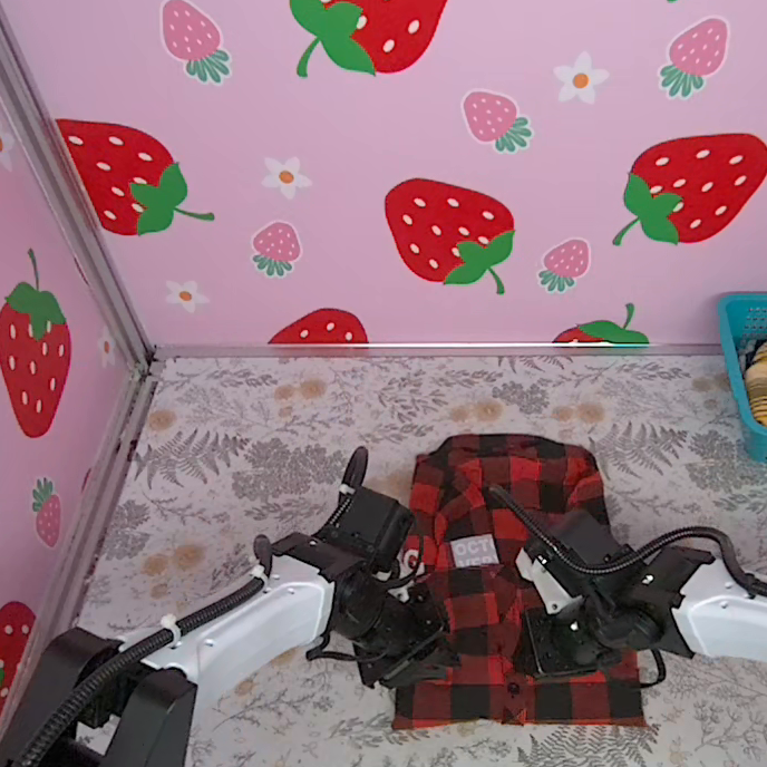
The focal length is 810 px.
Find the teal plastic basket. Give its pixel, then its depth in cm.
(746, 320), 117.7 cm
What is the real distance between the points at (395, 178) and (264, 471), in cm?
42.4
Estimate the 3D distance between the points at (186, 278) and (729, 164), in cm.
76.6
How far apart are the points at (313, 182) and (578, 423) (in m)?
0.48
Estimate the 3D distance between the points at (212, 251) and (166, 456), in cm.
28.9
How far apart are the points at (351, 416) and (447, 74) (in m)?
0.47
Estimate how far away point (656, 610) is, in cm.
62.6
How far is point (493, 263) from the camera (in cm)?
115.4
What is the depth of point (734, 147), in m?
1.03
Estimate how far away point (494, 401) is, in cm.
117.9
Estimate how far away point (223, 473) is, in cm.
109.9
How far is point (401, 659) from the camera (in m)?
0.79
